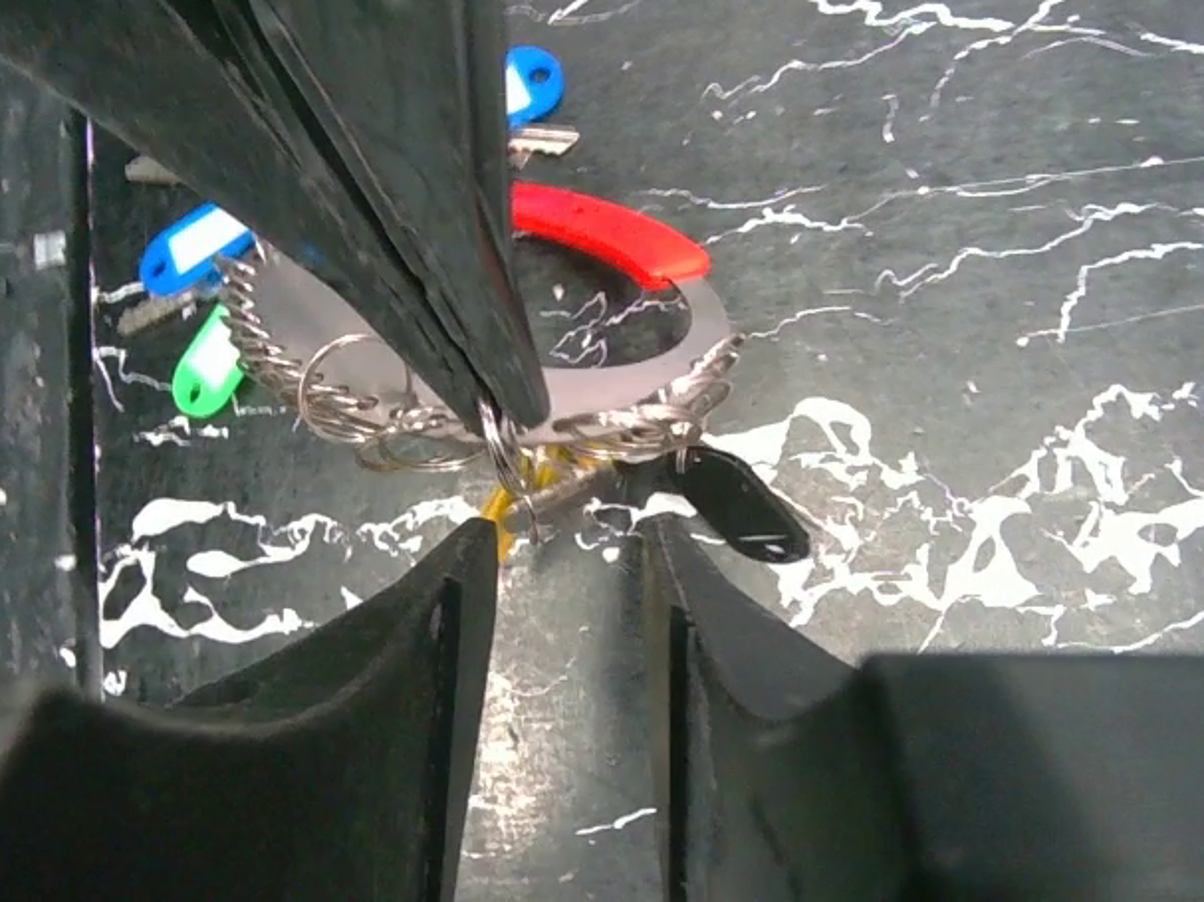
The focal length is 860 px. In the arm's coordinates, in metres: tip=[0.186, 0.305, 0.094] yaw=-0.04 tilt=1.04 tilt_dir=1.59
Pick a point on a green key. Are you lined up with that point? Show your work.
Green key: pixel (209, 375)
Where the gripper would land if it went straight down: (609, 549)
Error right in the image ≈ -0.110 m
Error up in the image ≈ 0.049 m
Image right, in the arm's axes = (cos(yaw), sin(yaw)) = (cos(-0.04), sin(-0.04)) = (0.999, -0.040)
Image up, in the arm's axes = (-sin(yaw), cos(yaw)) = (0.040, 0.999)
Move = error right · image right + error up · image up = -0.110 · (0.999, -0.040) + 0.049 · (0.040, 0.999) = (-0.108, 0.053) m
Goal = tip + move = (0.186, 0.305) + (-0.108, 0.053) = (0.078, 0.358) m
Length of the move = √((-0.108)² + 0.053²) = 0.120 m
Lined up (within 0.02 m)? 0.120 ≥ 0.02, so no
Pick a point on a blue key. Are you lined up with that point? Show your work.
Blue key: pixel (530, 68)
Where the gripper would land if it went straight down: (609, 549)
Error right in the image ≈ -0.020 m
Error up in the image ≈ 0.134 m
Image right, in the arm's axes = (cos(yaw), sin(yaw)) = (cos(-0.04), sin(-0.04)) = (0.999, -0.040)
Image up, in the arm's axes = (-sin(yaw), cos(yaw)) = (0.040, 0.999)
Move = error right · image right + error up · image up = -0.020 · (0.999, -0.040) + 0.134 · (0.040, 0.999) = (-0.015, 0.135) m
Goal = tip + move = (0.186, 0.305) + (-0.015, 0.135) = (0.171, 0.440) m
Length of the move = √((-0.015)² + 0.135²) = 0.136 m
Lined up (within 0.02 m)? 0.136 ≥ 0.02, so no
